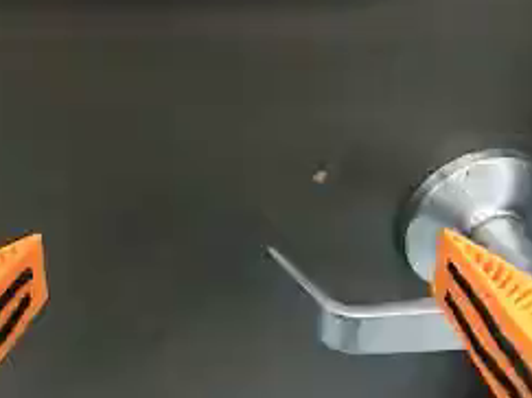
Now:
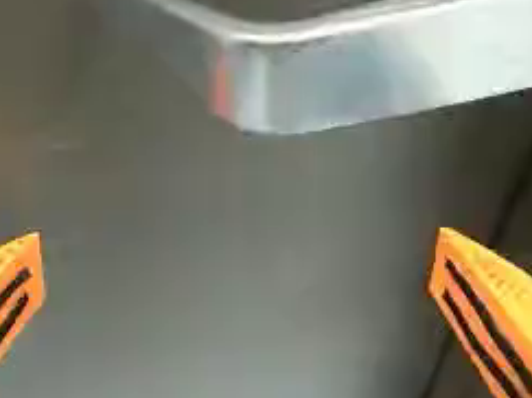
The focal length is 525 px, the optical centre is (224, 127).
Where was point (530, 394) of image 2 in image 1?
on the gripper
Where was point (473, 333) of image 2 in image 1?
on the gripper
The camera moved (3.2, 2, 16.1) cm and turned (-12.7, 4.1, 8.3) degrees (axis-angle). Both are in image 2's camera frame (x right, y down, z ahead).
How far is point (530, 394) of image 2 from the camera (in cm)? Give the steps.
Same point in image 1: it moves with the camera, so can't triangulate
Depth: about 12.5 cm
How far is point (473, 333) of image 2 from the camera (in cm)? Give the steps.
Same point in image 1: it moves with the camera, so can't triangulate
Depth: about 15.5 cm
